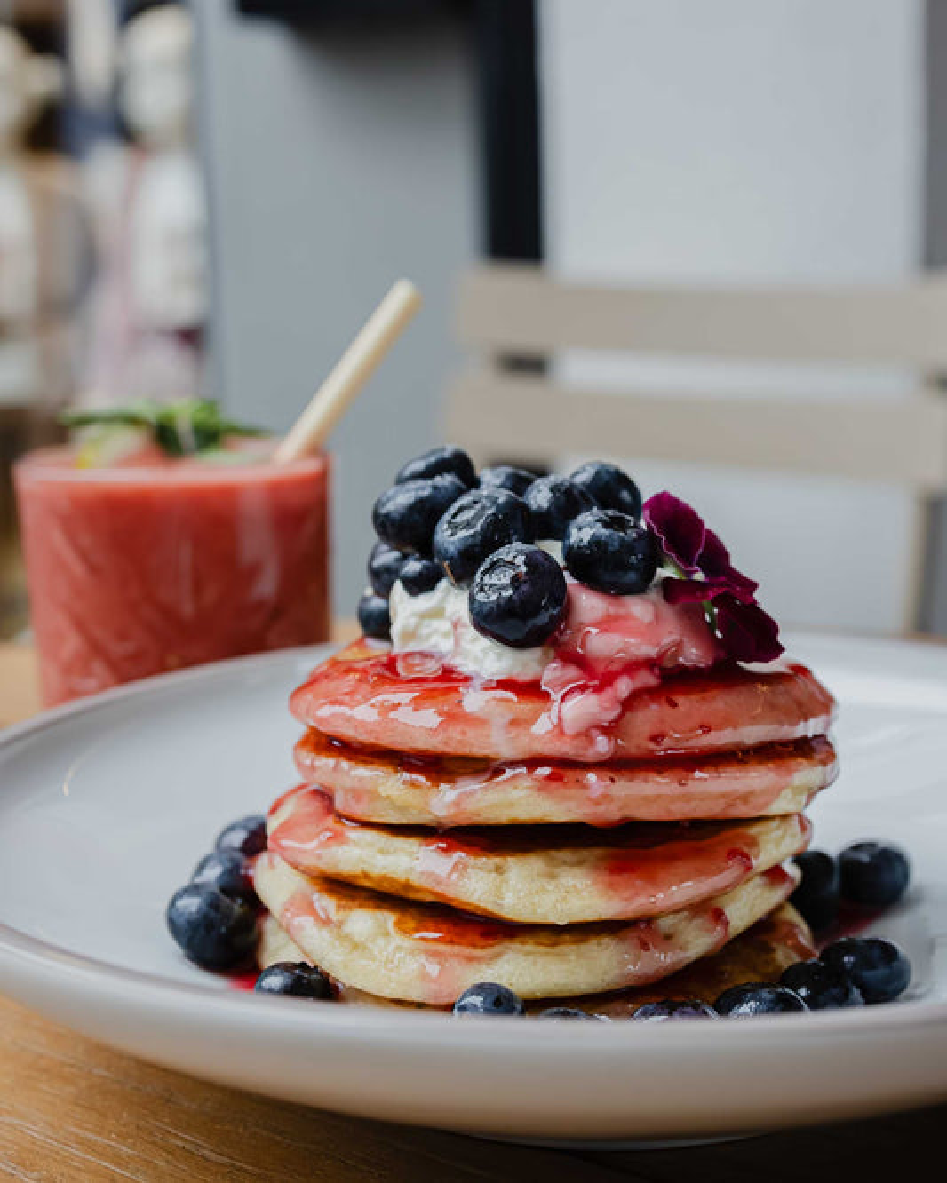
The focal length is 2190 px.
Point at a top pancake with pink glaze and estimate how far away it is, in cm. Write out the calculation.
Position in the image: (535, 711)
Edge pixels: (295, 706), (828, 716)
Size in the image = √((828 - 295)² + (716 - 706)²) = 533 px
Real size ≈ 9.6 cm
Distance from the camera = focal length · real size / size in the image = 2190 · 9.6 / 533 = 39.4 cm
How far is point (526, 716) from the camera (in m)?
0.39
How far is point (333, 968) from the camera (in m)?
0.40
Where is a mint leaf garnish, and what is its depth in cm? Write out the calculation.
Position in the image: (167, 423)
Edge pixels: (61, 414), (265, 432)
Size in the image = √((265 - 61)² + (432 - 414)²) = 205 px
Real size ≈ 5.5 cm
Distance from the camera = focal length · real size / size in the image = 2190 · 5.5 / 205 = 58.8 cm
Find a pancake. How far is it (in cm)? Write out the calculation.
Position in the image: (684, 984)
Edge pixels: (263, 968), (812, 952)
Size in the image = √((812 - 263)² + (968 - 952)²) = 549 px
Real size ≈ 10.3 cm
Distance from the camera = focal length · real size / size in the image = 2190 · 10.3 / 549 = 41.1 cm
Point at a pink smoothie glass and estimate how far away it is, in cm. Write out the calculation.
Position in the image: (171, 562)
Edge pixels: (29, 583), (327, 537)
Size in the image = √((327 - 29)² + (583 - 537)²) = 302 px
Real size ≈ 7.8 cm
Distance from the camera = focal length · real size / size in the image = 2190 · 7.8 / 302 = 56.6 cm
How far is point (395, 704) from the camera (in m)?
0.40
